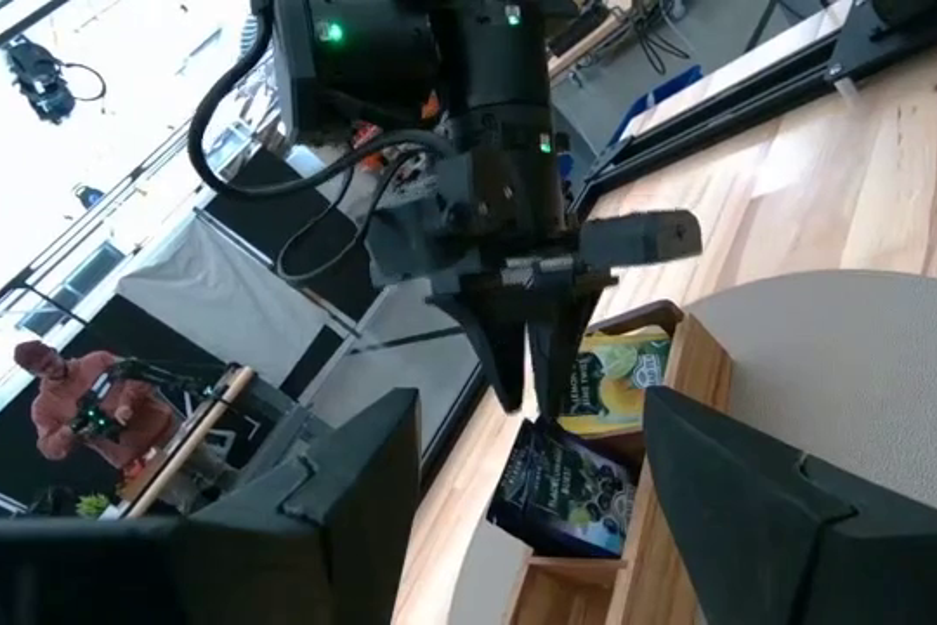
(1) What direction, left or right, puts the gripper in line with the yellow-green packet at column 616, row 377?
Solution: Right
(2) how far is the yellow-green packet at column 616, row 377 in front of gripper along the direction its pointing
Solution: 218 millimeters
